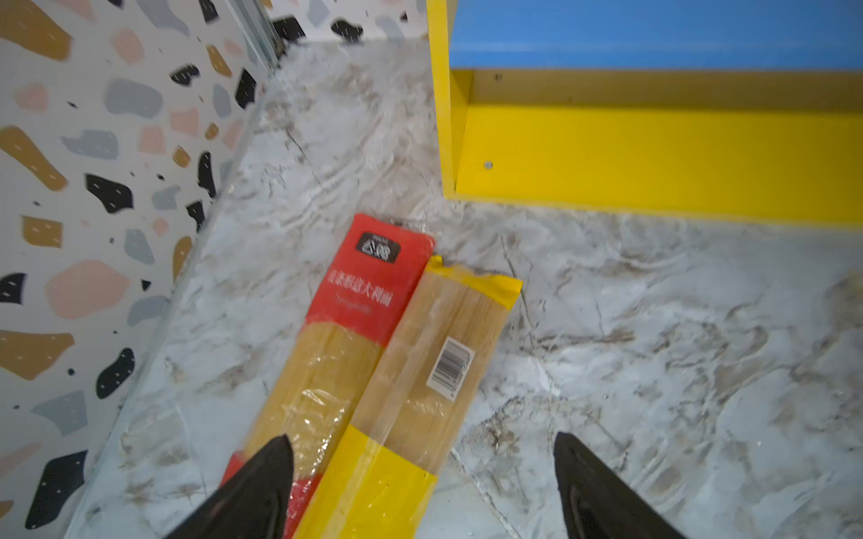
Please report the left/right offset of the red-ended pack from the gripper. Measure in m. Left: 0.050m.
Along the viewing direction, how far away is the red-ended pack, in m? 0.261m.
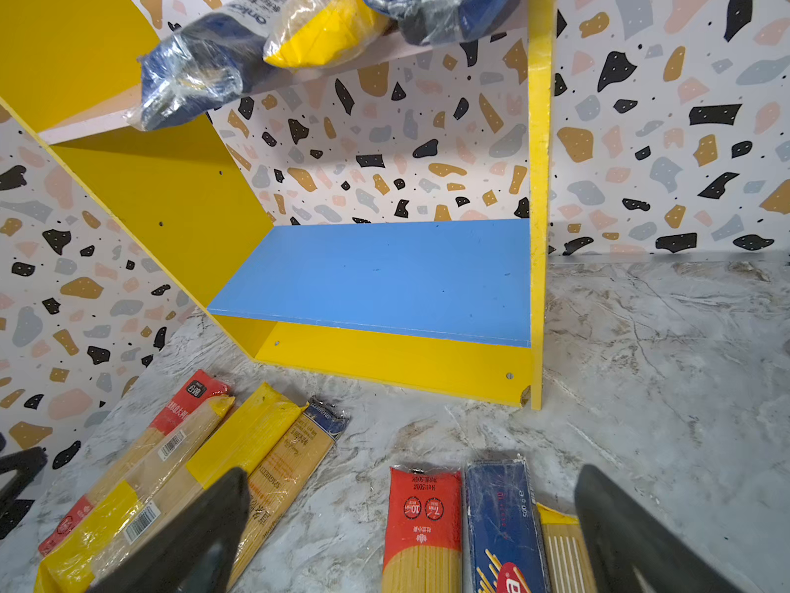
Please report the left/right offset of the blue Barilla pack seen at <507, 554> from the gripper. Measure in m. Right: 0.091m.
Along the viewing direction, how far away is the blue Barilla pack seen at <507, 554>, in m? 0.313m.
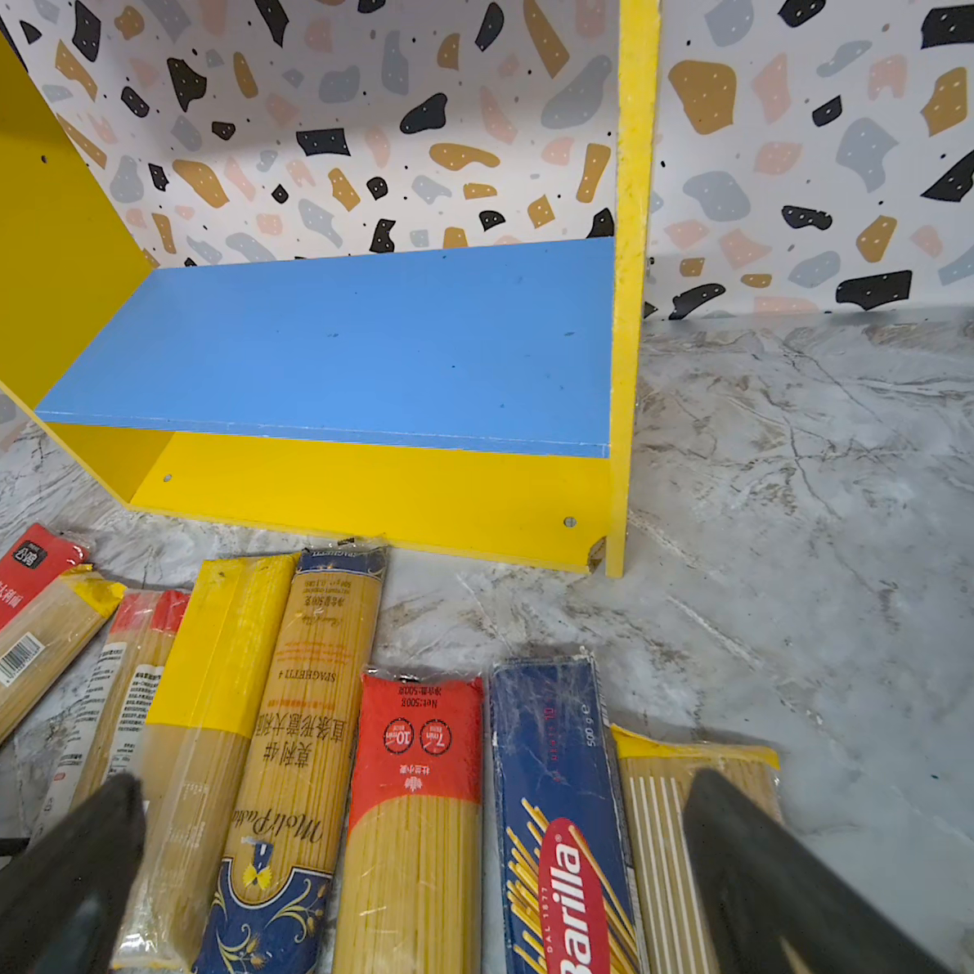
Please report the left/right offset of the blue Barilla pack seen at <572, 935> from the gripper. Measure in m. Right: 0.079m.
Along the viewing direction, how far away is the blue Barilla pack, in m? 0.269m.
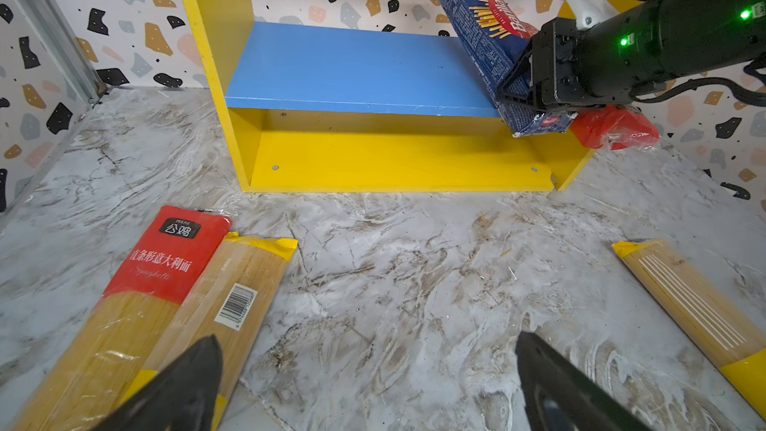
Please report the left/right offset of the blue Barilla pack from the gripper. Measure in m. Right: 0.149m.
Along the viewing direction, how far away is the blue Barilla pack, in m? 0.341m.
